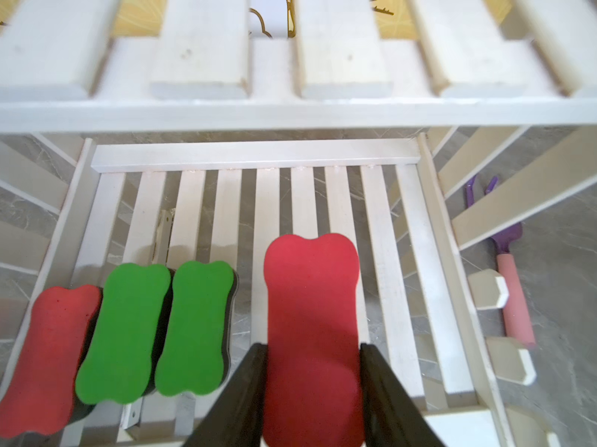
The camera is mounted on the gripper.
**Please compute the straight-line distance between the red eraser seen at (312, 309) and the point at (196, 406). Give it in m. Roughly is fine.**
It's about 0.12 m.

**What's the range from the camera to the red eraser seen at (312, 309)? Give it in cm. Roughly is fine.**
Its depth is about 9 cm.

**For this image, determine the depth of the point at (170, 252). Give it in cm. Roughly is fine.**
About 19 cm from the camera.

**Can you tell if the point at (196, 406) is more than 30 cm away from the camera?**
no

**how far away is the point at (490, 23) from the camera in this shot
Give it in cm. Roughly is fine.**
The depth is 6 cm.

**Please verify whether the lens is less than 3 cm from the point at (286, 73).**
no

